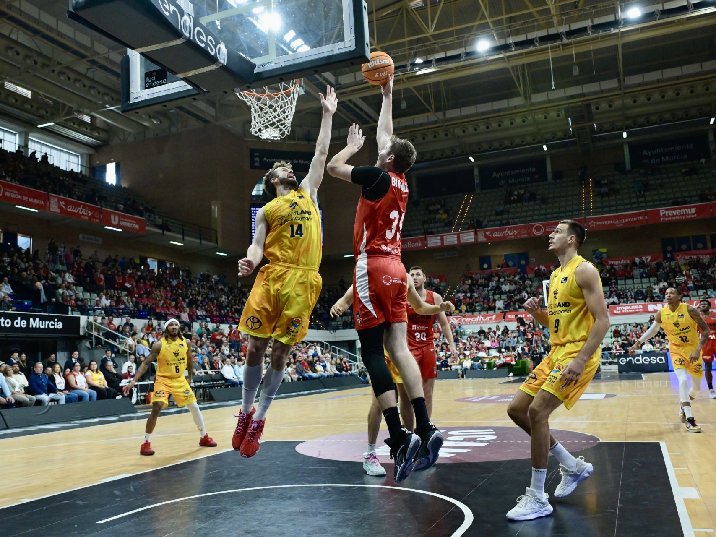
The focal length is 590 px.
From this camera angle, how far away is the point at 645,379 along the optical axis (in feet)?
60.0

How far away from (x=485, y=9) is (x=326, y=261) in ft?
63.6

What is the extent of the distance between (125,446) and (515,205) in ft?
97.1

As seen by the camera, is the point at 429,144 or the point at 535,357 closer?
the point at 535,357

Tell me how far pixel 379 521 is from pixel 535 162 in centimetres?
3488

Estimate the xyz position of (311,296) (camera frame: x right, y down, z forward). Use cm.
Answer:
(-37, 22, 466)

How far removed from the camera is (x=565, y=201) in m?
33.2

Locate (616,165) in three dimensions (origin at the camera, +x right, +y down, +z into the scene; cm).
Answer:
(1538, -614, 3458)

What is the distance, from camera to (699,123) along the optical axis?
1258 inches

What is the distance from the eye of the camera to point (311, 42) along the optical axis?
6552mm

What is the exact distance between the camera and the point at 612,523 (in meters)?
3.55

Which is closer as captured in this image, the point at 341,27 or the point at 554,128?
the point at 341,27

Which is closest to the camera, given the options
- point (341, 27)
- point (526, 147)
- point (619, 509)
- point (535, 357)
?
point (619, 509)

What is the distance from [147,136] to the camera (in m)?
31.7

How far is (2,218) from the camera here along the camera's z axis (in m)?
24.5

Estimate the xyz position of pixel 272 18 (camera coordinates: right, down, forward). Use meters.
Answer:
(-0.99, -2.89, 6.85)

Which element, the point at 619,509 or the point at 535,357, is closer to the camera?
the point at 619,509

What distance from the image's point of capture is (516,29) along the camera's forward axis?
2426 centimetres

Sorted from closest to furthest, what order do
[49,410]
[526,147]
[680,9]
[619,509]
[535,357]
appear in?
[619,509], [49,410], [680,9], [535,357], [526,147]

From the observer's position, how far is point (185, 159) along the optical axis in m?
31.0

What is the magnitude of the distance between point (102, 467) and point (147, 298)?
62.5 feet

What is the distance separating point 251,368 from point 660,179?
33.5 metres

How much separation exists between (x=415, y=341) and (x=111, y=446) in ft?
16.2
